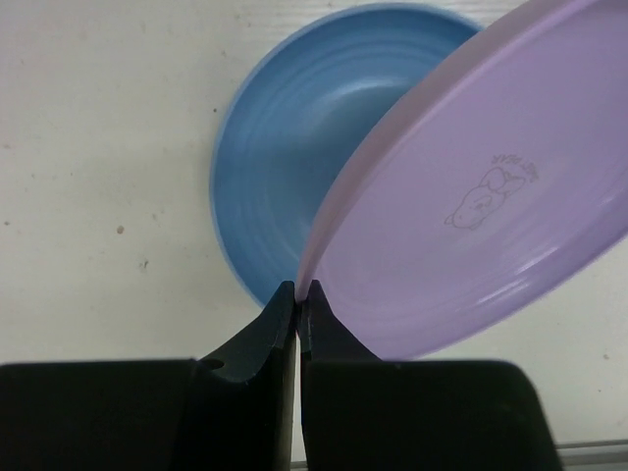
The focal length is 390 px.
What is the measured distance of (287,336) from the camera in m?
0.09

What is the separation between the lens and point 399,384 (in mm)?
32

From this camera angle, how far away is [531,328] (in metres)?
0.28

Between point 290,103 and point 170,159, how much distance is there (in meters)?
0.08

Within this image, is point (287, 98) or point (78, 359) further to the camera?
point (78, 359)

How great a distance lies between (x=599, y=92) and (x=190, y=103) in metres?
0.19

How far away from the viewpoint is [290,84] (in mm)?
210

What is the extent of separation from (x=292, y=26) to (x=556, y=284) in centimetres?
20.0

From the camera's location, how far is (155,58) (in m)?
0.21

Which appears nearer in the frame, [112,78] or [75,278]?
[112,78]

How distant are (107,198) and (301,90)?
136mm

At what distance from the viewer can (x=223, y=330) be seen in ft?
0.89

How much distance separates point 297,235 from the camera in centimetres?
24.2

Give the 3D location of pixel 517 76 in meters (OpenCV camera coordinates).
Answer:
(0.059, -0.048, 0.113)

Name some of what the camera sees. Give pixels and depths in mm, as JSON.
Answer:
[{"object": "blue plate", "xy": [285, 167], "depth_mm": 227}, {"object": "lavender plate", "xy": [471, 196], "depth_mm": 154}]

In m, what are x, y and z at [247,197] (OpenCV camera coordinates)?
(-0.041, -0.024, 0.233)

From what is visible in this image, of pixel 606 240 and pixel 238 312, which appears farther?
pixel 238 312

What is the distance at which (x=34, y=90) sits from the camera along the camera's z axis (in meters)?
0.21
